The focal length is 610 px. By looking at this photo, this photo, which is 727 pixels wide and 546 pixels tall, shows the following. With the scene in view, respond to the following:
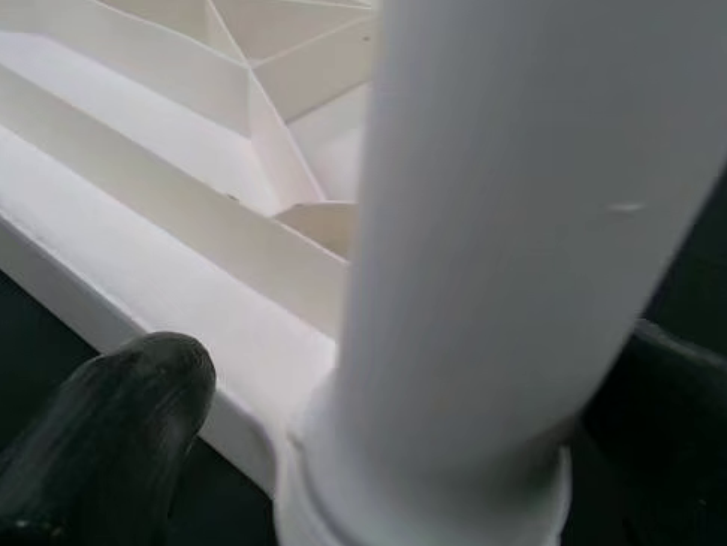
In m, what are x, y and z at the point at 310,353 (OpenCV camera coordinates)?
(-0.012, 0.018, 0.133)

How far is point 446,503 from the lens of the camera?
0.073 m

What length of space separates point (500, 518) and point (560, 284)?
3.6 cm

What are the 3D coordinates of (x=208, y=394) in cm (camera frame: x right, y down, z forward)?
(-2.3, 1.8, 8.9)

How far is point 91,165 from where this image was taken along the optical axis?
0.527ft

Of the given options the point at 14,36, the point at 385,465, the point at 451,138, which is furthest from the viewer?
the point at 14,36

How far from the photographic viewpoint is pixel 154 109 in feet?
0.753

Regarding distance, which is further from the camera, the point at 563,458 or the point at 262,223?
the point at 262,223

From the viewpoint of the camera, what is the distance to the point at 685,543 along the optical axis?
6.7cm

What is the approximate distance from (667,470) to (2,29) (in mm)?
291

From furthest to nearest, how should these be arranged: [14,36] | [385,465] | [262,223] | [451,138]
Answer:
[14,36], [262,223], [385,465], [451,138]

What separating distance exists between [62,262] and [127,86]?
130mm

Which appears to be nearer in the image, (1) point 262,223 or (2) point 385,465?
(2) point 385,465

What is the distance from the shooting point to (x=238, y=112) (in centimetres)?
22.1

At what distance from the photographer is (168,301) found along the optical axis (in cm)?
13.4

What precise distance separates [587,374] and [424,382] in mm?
18

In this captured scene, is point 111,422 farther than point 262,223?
No

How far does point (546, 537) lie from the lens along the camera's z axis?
8.2cm

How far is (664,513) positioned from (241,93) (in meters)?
0.190

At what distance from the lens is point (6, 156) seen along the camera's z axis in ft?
0.537

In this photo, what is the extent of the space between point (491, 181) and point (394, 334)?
1.9cm

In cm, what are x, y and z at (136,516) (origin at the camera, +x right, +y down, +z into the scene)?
(-2.5, 2.7, 6.5)

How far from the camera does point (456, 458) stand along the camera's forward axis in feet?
0.222
